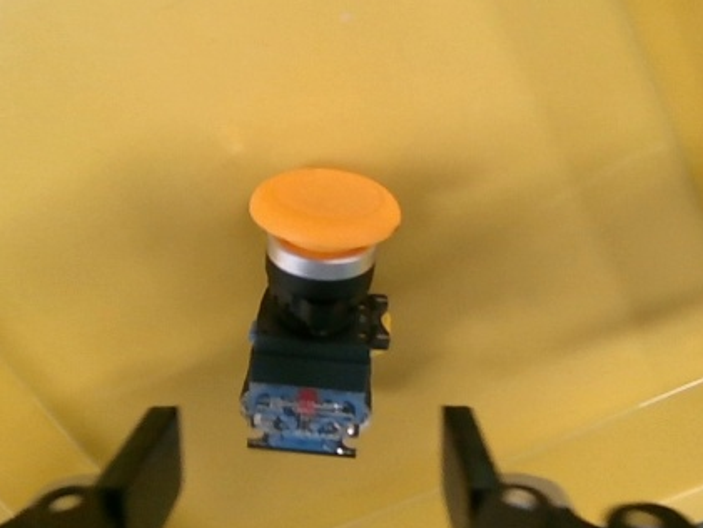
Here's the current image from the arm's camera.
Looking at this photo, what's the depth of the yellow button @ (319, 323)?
Estimated at 173 mm.
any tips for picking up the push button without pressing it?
grip its black body from the sides
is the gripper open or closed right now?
it's open
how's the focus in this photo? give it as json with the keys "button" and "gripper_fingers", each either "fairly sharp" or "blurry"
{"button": "fairly sharp", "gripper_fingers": "blurry"}
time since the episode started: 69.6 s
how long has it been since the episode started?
it's been 69.6 seconds since the episode started.
